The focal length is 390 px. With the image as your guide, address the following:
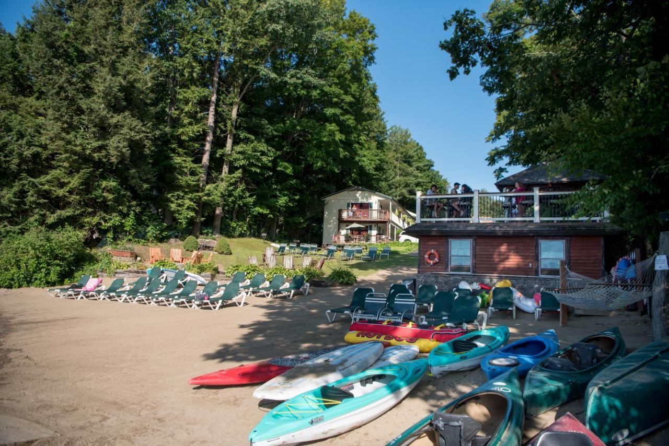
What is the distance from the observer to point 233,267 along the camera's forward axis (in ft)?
62.2

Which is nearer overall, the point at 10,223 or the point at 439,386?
the point at 439,386

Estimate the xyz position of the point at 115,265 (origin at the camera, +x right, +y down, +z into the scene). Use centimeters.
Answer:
(-1114, 216, 1967)

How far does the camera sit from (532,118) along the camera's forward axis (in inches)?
580

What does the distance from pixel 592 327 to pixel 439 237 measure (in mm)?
6761

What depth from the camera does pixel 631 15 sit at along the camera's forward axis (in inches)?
364

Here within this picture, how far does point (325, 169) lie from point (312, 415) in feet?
109

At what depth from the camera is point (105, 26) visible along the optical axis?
24422 mm

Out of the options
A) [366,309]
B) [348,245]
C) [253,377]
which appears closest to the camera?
[253,377]

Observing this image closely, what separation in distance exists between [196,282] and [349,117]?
79.5 feet

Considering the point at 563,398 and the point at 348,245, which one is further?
the point at 348,245

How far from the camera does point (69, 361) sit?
7.63m

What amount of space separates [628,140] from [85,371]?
1069cm

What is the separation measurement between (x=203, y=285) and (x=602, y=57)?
16.2m

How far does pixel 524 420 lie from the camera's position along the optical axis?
495 cm

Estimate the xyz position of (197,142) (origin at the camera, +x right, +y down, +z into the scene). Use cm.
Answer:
(-1113, -657, 3152)

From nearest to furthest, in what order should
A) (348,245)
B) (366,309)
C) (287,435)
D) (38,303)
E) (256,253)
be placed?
(287,435), (366,309), (38,303), (256,253), (348,245)

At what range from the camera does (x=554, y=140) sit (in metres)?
8.68

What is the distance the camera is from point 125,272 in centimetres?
1880

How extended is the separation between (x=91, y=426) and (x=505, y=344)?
735cm

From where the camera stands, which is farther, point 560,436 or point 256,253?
point 256,253

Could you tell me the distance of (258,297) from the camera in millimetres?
15352

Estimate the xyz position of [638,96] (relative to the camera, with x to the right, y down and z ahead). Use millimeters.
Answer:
(5743, -2395, 7316)
